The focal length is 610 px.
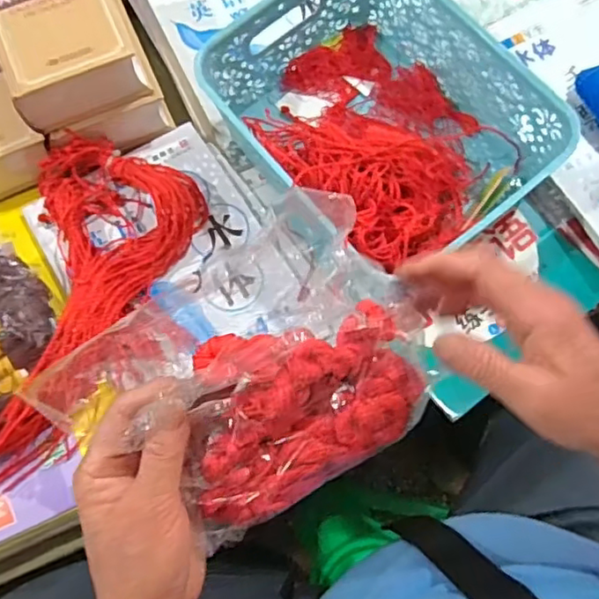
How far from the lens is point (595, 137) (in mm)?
540

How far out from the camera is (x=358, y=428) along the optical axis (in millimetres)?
344

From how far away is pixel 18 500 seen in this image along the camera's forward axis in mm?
501

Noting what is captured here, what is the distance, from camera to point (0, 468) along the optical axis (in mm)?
501

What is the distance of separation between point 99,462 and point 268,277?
269 millimetres

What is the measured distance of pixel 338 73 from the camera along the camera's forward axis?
592mm

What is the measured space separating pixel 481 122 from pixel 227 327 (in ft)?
0.99

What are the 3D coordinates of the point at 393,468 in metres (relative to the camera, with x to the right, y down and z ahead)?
(0.160, 0.291, 1.053)

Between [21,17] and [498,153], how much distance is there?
435mm

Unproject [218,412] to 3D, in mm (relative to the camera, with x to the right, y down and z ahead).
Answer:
(-45, 62, 331)

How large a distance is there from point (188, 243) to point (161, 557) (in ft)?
1.03

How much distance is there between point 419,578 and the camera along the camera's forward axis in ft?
1.32

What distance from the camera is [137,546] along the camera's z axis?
11.73 inches

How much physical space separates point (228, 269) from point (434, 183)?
198 millimetres

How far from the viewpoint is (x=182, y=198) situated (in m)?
0.54

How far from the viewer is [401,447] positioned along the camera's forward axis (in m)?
1.05

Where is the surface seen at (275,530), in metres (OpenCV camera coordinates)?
(-0.034, 0.313, 0.824)
